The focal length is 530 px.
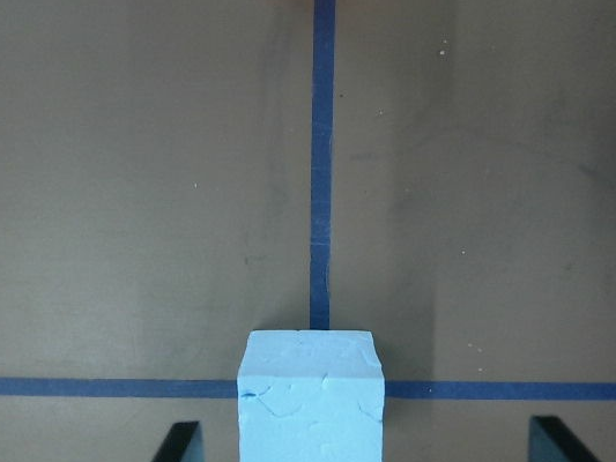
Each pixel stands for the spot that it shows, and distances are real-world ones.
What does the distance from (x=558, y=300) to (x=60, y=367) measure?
257 mm

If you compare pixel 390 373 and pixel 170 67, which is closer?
pixel 170 67

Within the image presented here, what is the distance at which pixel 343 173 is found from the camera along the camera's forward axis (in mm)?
259

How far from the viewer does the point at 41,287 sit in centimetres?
27.1

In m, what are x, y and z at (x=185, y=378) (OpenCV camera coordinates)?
(-0.063, 0.076, 0.277)

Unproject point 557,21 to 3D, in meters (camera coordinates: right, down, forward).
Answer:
(0.117, -0.098, 0.246)

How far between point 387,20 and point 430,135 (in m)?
0.057

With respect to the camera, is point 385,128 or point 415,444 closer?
point 385,128

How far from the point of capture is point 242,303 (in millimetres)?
270

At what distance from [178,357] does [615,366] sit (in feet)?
0.742

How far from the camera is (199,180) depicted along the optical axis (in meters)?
0.261

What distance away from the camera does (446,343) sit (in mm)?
272

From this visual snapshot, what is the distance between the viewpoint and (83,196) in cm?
26.3

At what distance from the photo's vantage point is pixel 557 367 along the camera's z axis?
10.72 inches

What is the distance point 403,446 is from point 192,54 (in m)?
0.225

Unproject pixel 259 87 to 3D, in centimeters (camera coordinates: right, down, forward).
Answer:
(-2.3, -6.8, 25.3)

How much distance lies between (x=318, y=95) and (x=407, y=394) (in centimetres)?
15.9

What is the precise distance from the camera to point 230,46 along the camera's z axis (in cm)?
25.1

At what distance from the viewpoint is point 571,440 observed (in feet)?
0.412

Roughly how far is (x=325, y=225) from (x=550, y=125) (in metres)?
0.119
